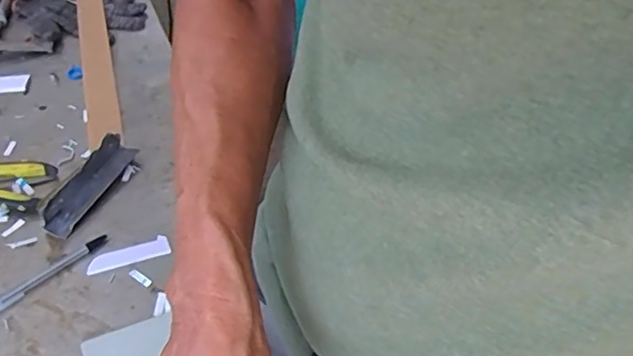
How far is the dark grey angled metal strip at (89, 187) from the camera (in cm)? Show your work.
Edges: (123, 145), (46, 233)
Real size ≈ 12.1 cm
Apparent size = √((123 - 46)² + (233 - 145)²) = 117 px
Focal length ≈ 590 px
Depth = focal length × real size / apparent size = 590 × 12.1 / 117 = 61.0 cm
